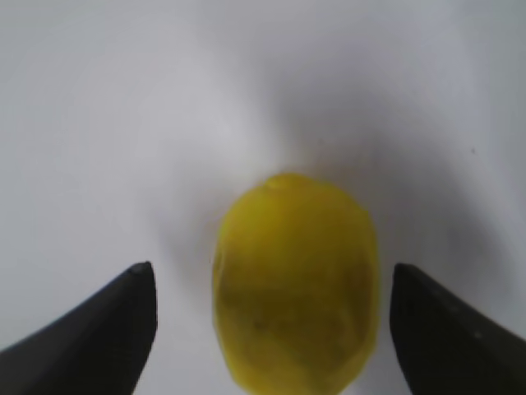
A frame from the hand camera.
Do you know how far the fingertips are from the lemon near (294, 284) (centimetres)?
1.5
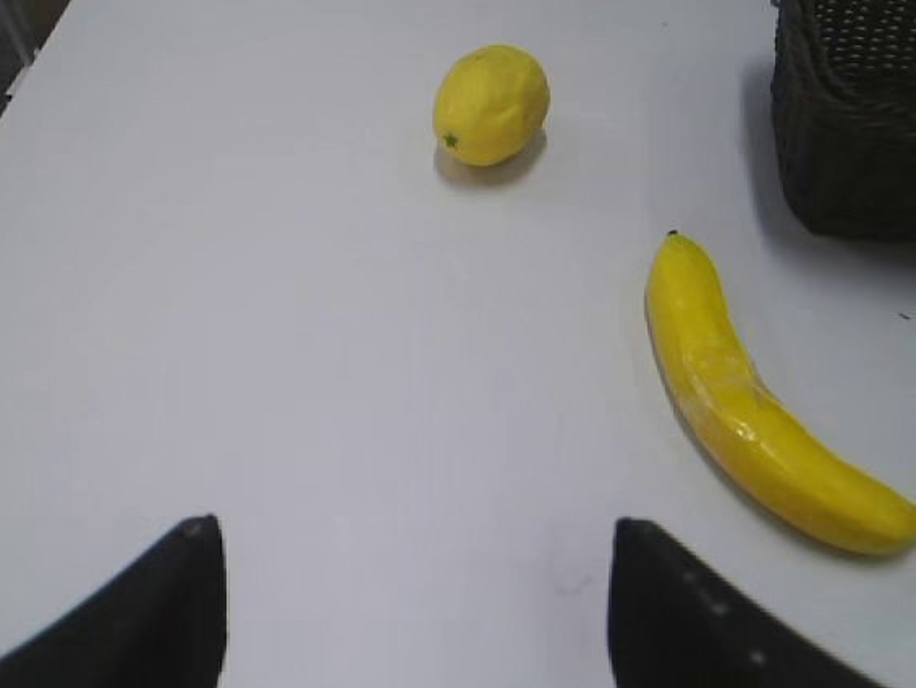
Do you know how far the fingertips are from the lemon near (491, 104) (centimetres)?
37.7
